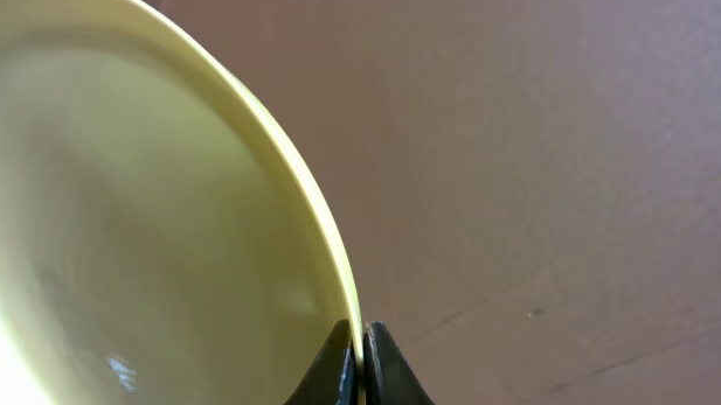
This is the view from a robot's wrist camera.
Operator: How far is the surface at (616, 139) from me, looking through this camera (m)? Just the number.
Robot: 0.388
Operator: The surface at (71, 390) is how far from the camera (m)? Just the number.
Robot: 0.142
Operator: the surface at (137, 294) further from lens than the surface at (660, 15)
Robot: No.
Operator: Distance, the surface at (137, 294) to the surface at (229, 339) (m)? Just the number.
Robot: 0.037
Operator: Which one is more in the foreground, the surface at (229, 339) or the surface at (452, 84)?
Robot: surface at (229, 339)
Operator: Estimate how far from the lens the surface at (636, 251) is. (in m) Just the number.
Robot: 0.404
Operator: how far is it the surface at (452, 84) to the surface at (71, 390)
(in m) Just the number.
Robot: 0.426
